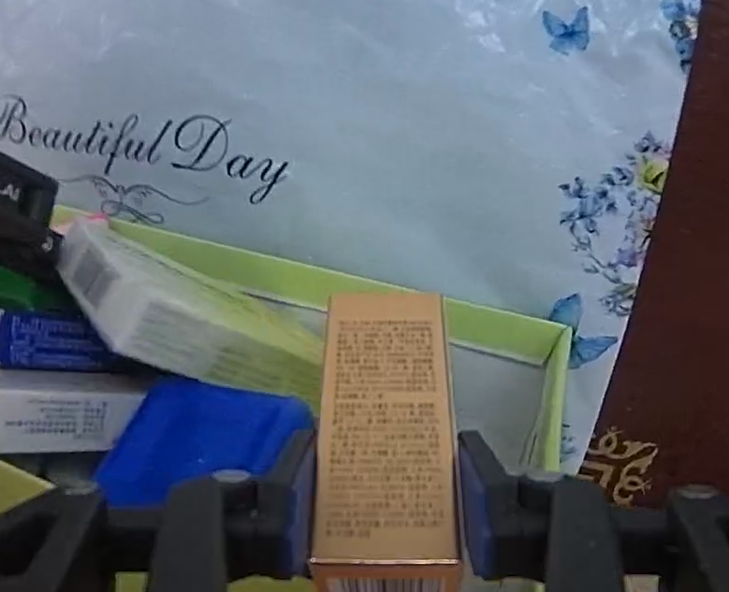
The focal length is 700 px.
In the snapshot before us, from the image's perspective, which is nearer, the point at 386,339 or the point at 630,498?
the point at 386,339

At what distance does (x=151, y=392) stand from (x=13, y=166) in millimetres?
80

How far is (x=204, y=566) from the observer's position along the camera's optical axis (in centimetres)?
7.4

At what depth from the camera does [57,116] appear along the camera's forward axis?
0.307 metres

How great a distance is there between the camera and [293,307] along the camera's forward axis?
11.89 inches

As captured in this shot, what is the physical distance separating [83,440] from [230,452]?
5.3cm

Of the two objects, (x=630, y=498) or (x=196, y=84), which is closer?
(x=196, y=84)

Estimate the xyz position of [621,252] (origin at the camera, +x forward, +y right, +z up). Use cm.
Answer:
(26.7, 10.3, 1.7)

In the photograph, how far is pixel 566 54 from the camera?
9.53 inches

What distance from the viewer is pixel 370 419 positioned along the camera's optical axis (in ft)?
0.455

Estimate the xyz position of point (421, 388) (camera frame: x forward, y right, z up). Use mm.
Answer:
(143, 12, -19)

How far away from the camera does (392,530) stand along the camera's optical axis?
0.120 metres

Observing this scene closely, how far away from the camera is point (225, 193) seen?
30.1cm

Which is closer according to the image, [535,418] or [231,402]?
[231,402]

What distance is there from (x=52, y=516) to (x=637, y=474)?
0.289m

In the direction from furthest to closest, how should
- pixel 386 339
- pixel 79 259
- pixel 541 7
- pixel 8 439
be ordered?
pixel 541 7 > pixel 79 259 > pixel 8 439 > pixel 386 339

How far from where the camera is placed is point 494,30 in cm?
24.5

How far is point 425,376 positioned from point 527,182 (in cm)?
14.4

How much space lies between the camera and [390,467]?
130 millimetres

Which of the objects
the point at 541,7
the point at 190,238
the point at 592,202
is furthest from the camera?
the point at 190,238

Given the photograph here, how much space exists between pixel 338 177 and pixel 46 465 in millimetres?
161

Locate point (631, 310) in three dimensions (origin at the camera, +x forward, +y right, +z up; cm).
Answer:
(27.8, 11.2, -0.7)

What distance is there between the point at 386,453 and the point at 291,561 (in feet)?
0.130
